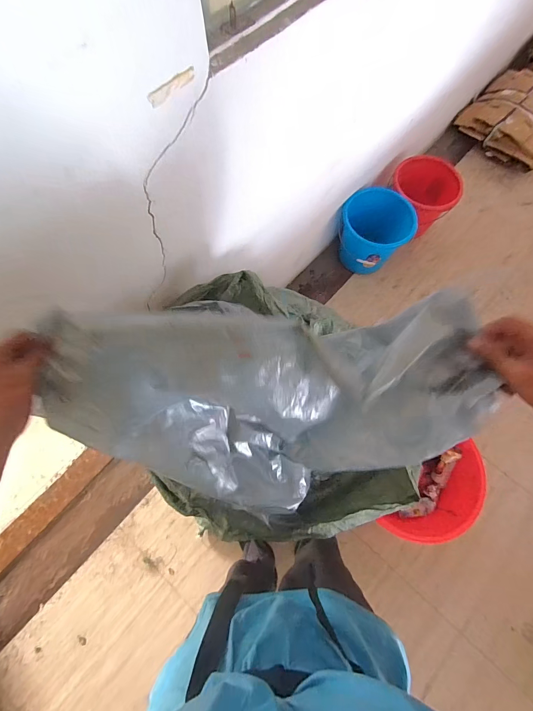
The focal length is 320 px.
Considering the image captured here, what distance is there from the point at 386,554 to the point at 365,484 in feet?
2.20

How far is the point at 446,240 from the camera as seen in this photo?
1630 mm

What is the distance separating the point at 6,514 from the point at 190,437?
46.26 inches

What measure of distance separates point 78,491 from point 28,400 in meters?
1.10

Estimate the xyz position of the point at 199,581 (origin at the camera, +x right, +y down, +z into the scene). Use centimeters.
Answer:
(-24.2, 81.9, 115.5)

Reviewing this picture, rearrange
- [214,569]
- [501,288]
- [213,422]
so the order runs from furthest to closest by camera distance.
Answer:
[501,288]
[214,569]
[213,422]

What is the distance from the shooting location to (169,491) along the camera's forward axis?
69.6 cm

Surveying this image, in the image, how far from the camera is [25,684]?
1.05 m

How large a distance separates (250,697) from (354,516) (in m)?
0.44

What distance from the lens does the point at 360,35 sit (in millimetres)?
1525

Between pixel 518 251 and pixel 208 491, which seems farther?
pixel 518 251

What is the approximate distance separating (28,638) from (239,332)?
1.48 m

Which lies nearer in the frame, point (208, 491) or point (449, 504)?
point (208, 491)

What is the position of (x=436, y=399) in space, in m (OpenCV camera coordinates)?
(0.188, 0.048, 0.354)

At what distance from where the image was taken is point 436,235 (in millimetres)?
1616

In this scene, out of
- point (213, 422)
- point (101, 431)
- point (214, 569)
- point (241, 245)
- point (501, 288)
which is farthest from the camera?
point (501, 288)

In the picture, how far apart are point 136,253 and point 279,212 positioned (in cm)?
94.7

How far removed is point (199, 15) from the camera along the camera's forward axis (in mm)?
438

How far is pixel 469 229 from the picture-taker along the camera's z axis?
64.66 inches

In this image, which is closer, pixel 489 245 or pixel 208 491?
pixel 208 491

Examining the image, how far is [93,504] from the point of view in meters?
1.23

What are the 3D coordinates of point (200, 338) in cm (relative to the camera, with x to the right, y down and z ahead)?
(-7.3, -1.8, 34.9)

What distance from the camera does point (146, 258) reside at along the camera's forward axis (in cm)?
68.7
